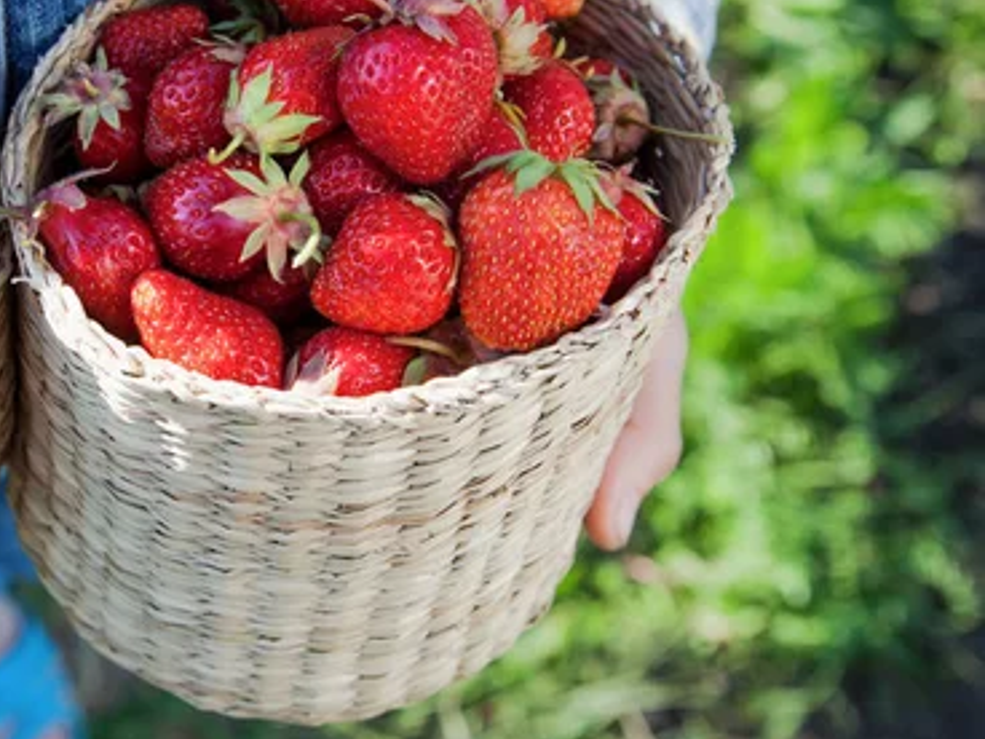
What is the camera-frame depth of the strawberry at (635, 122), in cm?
70.5
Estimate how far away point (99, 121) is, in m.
0.690
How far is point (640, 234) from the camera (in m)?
0.676
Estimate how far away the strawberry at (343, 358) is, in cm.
65.0
